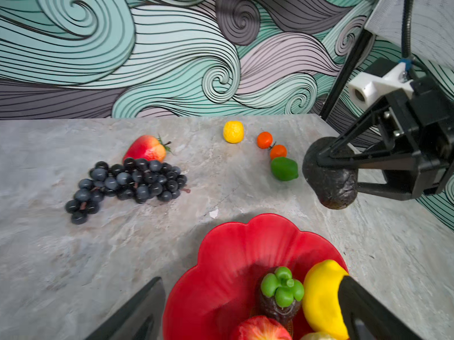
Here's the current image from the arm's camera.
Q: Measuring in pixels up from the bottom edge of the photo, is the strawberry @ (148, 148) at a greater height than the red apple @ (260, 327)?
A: Yes
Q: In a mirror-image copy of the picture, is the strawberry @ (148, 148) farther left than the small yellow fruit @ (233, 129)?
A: No
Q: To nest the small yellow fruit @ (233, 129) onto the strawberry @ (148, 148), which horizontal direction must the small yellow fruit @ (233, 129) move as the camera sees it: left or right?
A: Left
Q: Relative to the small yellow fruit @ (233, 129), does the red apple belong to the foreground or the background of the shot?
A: The foreground
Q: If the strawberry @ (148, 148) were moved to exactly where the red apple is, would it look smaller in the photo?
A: No
